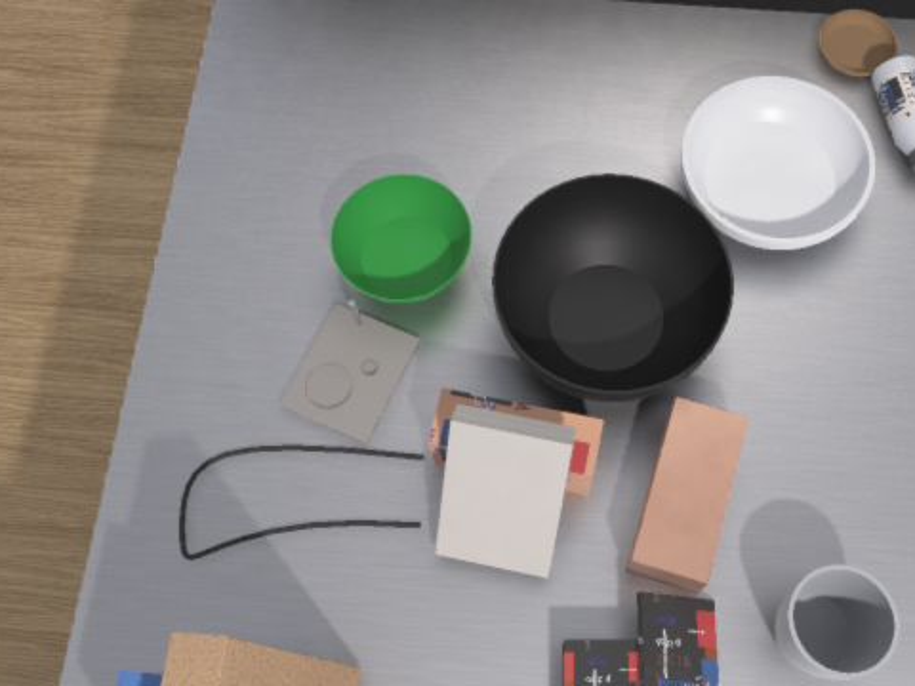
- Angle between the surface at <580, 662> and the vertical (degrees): 90
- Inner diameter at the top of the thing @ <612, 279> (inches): 7
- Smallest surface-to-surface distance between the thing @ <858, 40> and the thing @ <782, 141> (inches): 2
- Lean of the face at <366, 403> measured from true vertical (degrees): 90
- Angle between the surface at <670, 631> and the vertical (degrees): 55
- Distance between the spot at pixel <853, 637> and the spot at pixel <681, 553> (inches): 6
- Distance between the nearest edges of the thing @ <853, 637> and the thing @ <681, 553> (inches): 2
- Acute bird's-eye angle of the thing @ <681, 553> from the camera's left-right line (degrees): 71
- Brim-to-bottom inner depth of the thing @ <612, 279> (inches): 3
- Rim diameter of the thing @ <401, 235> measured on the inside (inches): 5
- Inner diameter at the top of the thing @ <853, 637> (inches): 3
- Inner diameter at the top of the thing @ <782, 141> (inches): 6
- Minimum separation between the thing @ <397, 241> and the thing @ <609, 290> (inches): 1
